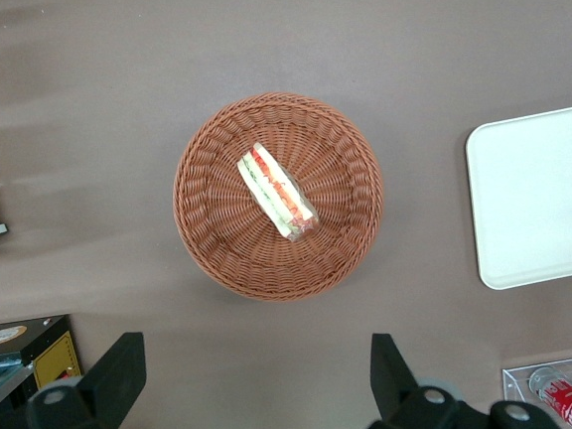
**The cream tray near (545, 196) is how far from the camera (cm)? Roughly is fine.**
approximately 60 cm

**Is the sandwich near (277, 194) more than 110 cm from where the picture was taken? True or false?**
false

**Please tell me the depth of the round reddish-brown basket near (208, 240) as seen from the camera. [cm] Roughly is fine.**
approximately 57 cm

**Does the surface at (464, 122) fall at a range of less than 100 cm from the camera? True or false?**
true

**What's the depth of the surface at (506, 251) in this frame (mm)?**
approximately 611 mm

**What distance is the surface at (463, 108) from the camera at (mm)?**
approximately 575 mm

